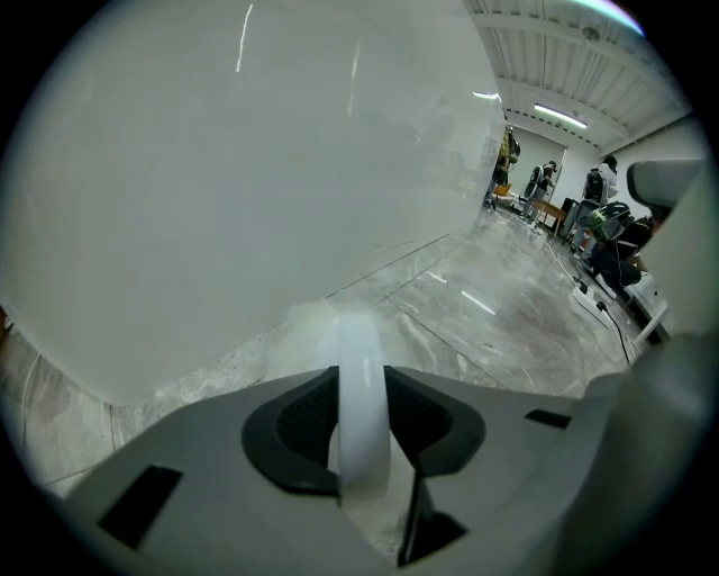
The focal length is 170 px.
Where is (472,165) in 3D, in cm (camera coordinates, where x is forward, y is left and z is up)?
(37.7, -32.8, 35.1)

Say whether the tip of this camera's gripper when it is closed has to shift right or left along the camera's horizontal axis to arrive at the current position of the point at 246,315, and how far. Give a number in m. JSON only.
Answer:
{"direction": "left", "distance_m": 0.126}

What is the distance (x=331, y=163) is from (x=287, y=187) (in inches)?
1.89

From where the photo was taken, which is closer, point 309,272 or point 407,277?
point 309,272

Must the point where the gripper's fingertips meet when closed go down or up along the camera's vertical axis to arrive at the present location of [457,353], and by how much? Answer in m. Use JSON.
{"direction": "down", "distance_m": 0.034}

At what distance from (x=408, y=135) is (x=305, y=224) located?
0.581 ft

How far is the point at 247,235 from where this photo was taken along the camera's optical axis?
119mm

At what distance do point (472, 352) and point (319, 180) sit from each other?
271 millimetres

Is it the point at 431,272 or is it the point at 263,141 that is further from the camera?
the point at 431,272

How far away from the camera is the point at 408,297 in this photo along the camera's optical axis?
0.875ft

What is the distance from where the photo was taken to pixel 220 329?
14.0 centimetres

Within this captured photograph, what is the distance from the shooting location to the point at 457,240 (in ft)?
1.695

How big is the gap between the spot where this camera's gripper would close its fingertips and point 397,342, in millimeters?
100

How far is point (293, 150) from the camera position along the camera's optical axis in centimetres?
10.4

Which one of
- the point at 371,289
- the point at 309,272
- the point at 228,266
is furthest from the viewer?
the point at 371,289

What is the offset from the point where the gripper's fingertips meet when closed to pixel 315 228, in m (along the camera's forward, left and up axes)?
(0.054, 0.053, 0.112)

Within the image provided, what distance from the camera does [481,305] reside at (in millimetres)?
272

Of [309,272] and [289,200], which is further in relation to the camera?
[309,272]

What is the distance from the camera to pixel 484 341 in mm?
210

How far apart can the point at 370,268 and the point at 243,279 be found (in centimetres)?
19.6

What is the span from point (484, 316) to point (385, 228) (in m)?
0.225

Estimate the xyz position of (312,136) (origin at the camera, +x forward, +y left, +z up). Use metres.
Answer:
(0.107, 0.037, 0.120)

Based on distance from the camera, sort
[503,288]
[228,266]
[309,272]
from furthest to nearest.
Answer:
[503,288]
[309,272]
[228,266]

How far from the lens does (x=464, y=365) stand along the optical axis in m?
0.180

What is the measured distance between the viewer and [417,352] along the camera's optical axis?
7.56 inches

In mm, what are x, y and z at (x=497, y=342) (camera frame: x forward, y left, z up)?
(210, -210, -86)

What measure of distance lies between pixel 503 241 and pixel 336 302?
2.775 ft
